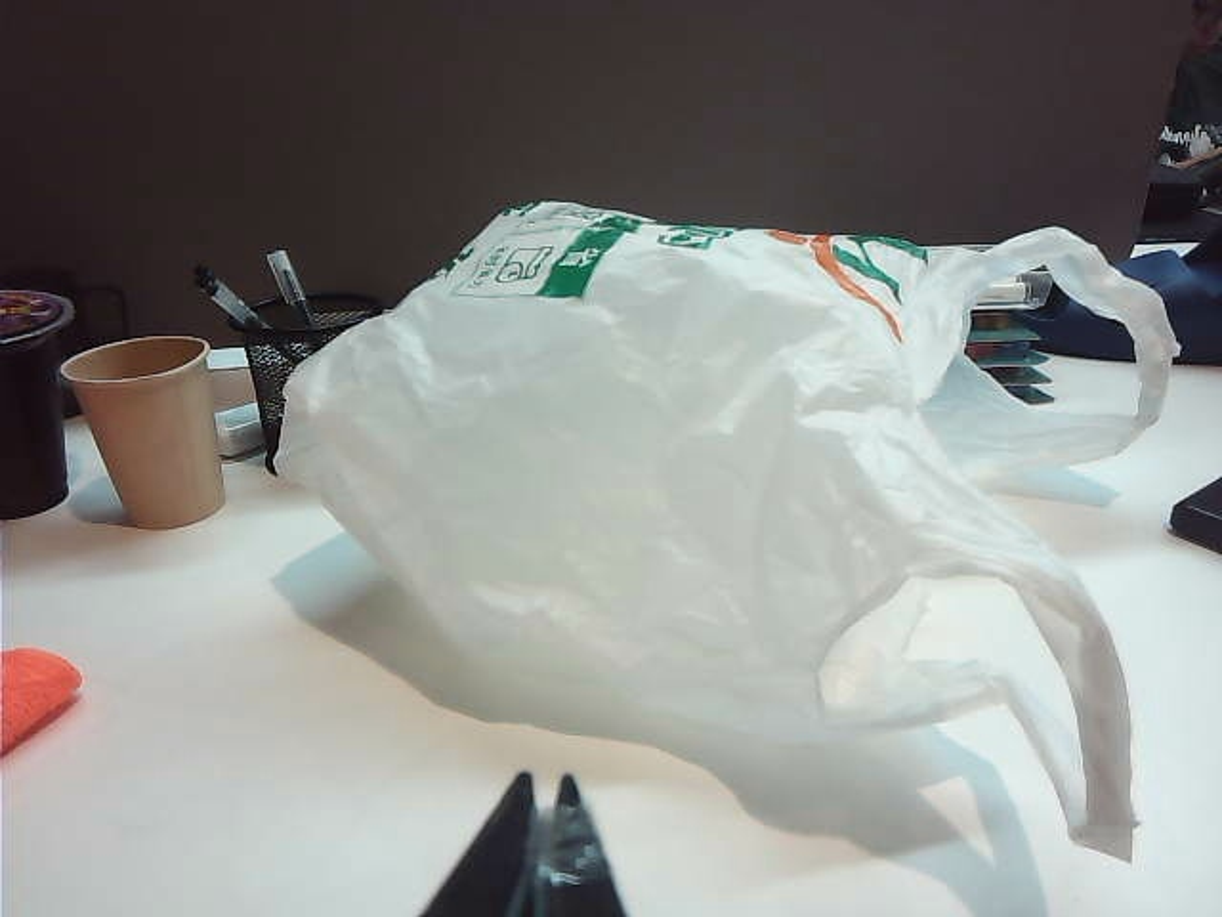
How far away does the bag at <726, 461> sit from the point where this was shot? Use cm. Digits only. 30.0
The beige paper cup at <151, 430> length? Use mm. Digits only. 113
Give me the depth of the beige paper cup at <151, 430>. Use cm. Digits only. 46.7
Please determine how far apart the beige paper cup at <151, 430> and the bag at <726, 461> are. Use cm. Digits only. 33.5
